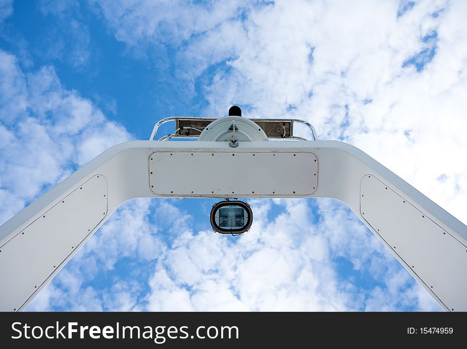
(1) What's the round light housing at (231,217)'s width? (in m) Leave out the unit.
Solution: 0.28
(2) Along the viewing direction, how far away is the metal handrail at (187,118)? (in m) Leave out the unit.
Solution: 3.67
(3) The white panel with rivet at (233,173) — real length? (in m) Leave out the unit.
Solution: 1.10
(4) Roughly how far is the white panel with rivet at (233,173) from the round light housing at (231,217) in the actual scene? (in m) Leave out the unit.
Solution: 0.29
